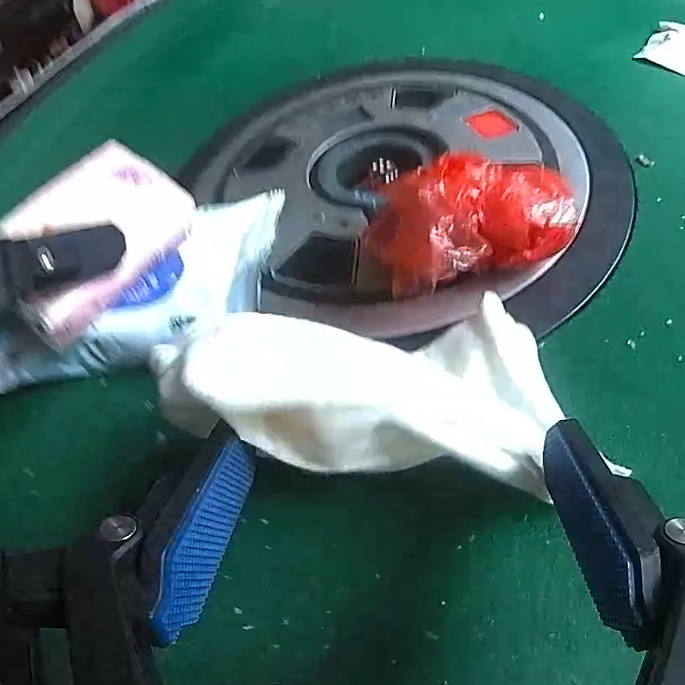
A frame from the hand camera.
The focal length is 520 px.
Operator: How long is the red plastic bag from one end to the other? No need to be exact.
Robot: Around 73 mm, longest side.
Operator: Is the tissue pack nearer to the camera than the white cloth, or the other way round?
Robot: The white cloth is in front.
